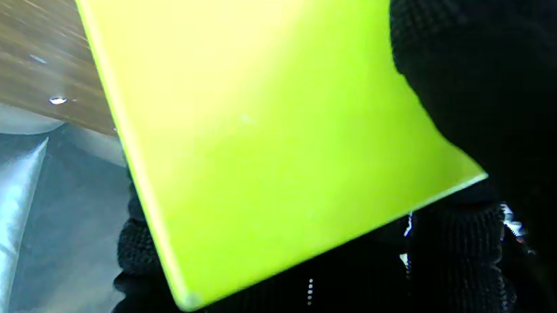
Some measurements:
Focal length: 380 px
(1) between point <10, 216> and point <231, 213> which is further from camera
Solution: point <10, 216>
(2) What's the camera's distance to point <384, 211> in metres?
Solution: approximately 0.100 m
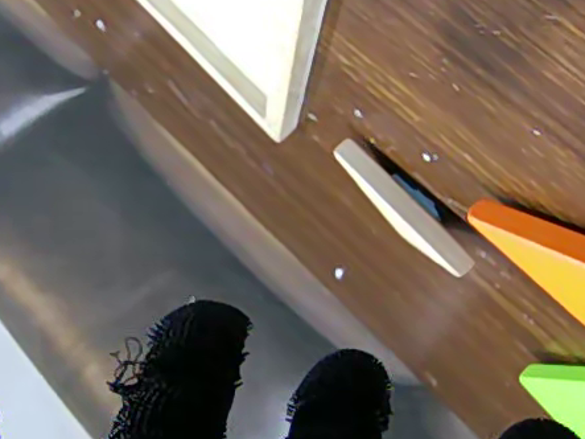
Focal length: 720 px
(3) between point <81, 142> and point <384, 320> which is further from camera
Solution: point <81, 142>
(4) What's the camera's distance to point <489, 353> in metres?
Solution: approximately 0.347 m
